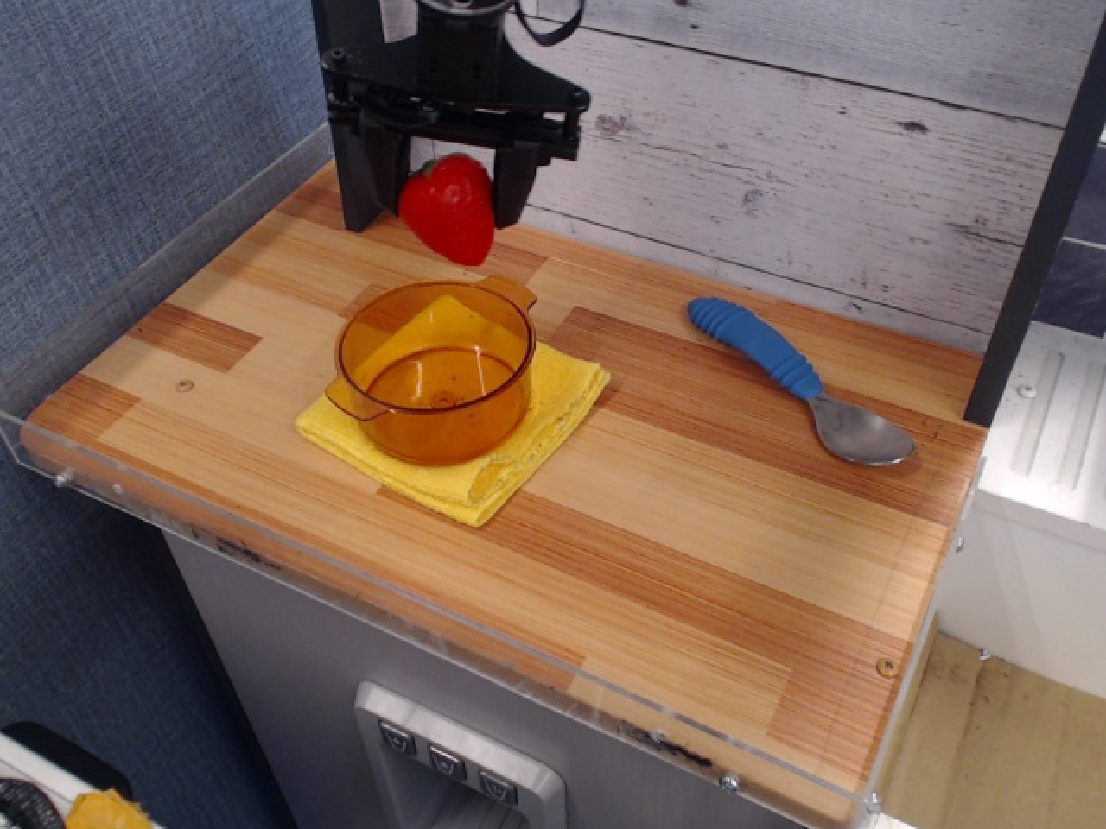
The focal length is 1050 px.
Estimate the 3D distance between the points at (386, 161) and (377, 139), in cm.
1.2
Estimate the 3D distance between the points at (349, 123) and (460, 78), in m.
0.057
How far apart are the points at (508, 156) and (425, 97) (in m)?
0.039
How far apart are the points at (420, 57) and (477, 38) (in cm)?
2.4
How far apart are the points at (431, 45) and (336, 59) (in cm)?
4.6
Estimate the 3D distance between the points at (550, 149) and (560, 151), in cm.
0.4
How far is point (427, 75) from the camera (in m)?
0.388
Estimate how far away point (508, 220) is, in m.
0.446
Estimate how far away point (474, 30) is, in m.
0.370
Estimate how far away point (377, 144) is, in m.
0.415
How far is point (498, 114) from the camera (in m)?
0.421
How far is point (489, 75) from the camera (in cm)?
38.7
